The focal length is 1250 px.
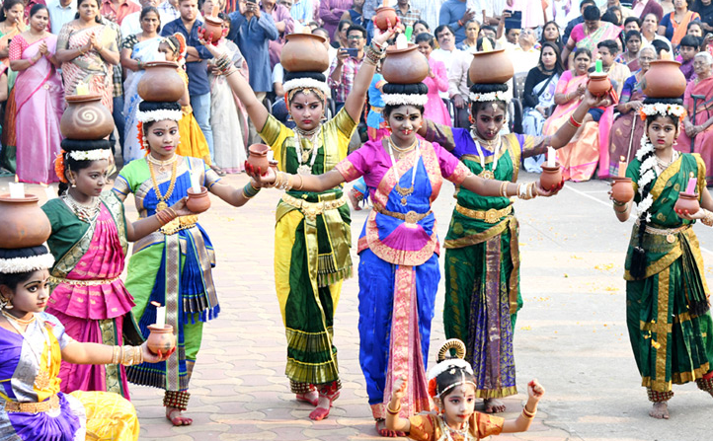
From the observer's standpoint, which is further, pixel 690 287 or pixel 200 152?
pixel 200 152

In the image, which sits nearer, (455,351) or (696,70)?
(455,351)

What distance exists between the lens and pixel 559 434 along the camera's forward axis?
20.4 feet

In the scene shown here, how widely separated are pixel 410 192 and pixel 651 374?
163 centimetres

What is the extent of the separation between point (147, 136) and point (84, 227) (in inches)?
31.4

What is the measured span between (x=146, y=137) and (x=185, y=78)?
0.35 m

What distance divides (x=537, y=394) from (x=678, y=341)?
219 centimetres

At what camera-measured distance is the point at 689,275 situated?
6.46 m

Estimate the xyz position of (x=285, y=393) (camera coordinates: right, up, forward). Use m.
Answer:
(-0.39, -0.96, 6.95)

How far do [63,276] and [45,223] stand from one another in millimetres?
856

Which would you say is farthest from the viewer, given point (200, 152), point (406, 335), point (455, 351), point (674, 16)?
point (674, 16)

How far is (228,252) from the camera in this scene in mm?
10551

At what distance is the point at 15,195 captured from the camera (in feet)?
15.8

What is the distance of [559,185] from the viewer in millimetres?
5832

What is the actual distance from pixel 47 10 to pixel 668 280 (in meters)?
9.14

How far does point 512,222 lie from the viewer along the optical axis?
6499mm

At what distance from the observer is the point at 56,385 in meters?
4.89

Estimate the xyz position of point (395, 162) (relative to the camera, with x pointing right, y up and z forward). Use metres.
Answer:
(0.19, 0.29, 6.20)

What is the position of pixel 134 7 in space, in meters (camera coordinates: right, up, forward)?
(-2.74, 2.64, 15.82)

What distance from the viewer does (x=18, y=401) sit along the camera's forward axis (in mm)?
4764

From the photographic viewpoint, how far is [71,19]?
1471cm

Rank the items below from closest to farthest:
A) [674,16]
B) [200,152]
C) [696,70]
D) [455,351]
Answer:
[455,351], [200,152], [696,70], [674,16]

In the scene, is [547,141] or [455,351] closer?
[455,351]
